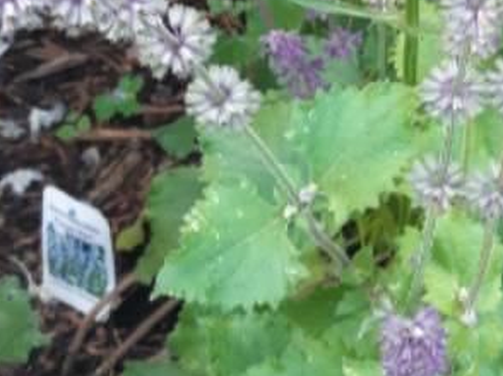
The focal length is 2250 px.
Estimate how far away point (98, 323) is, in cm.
168.0
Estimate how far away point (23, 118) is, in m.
1.85
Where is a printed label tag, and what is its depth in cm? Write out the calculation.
Location: (76, 252)
Opposite edges: (62, 190), (88, 311)
Apparent size = √((88 − 62)² + (311 − 190)²) = 124 px
True size ≈ 8.7 cm
Depth = focal length × true size / apparent size = 2250 × 8.7 / 124 = 157.9 cm
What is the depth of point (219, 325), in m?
1.36
